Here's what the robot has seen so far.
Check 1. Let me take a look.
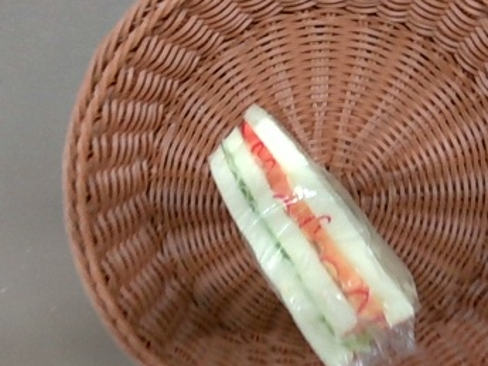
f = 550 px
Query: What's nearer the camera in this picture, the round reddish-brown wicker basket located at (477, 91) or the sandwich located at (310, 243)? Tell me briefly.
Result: Closer: the sandwich
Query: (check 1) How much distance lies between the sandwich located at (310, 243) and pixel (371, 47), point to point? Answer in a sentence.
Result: It's about 5 inches.
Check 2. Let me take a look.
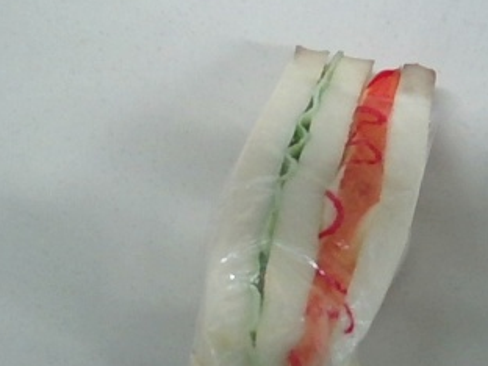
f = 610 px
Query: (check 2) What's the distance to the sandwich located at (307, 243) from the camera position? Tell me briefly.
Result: Roughly 6 inches from the viewpoint.
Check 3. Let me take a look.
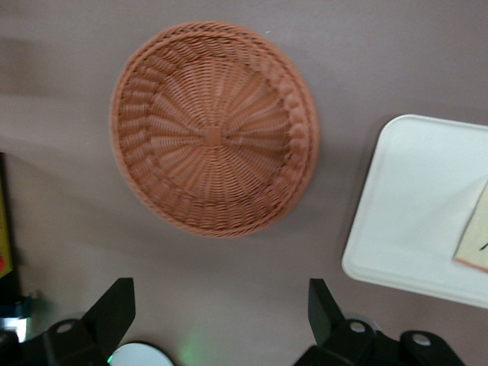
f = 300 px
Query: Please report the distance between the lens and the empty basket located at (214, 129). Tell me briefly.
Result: About 17 inches.
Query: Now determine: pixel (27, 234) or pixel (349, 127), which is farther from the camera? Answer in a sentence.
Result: It's pixel (27, 234).
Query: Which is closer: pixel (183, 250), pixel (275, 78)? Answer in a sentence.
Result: The nearer one is pixel (275, 78).
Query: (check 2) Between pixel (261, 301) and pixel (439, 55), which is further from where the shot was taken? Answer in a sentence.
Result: It would be pixel (439, 55).
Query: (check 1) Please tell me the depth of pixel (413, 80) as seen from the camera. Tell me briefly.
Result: 12 inches, roughly.
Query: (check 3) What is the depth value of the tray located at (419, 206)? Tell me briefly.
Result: Roughly 17 inches.
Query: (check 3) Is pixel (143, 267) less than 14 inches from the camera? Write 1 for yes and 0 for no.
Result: 0
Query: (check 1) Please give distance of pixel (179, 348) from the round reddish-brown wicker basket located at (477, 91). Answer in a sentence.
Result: It comes to 9 inches.
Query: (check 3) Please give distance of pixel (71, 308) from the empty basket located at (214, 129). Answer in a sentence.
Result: The distance is about 21 inches.
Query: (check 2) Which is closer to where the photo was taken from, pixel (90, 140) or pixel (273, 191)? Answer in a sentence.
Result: Pixel (273, 191) is nearer.
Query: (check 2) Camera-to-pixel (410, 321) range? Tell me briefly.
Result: About 9 inches.
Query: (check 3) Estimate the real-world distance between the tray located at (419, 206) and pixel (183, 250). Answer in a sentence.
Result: My estimate is 15 inches.
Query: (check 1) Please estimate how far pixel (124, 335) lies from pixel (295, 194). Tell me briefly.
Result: Roughly 5 inches.
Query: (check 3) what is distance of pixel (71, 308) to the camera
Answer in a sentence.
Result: It's roughly 25 inches from the lens.
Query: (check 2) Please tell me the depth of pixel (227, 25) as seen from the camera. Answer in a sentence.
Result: The camera is 9 inches from pixel (227, 25).
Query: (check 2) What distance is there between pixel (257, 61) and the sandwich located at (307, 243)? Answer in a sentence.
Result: I'd say 3 inches.
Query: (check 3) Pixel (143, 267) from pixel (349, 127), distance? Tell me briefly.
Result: Close to 18 inches.
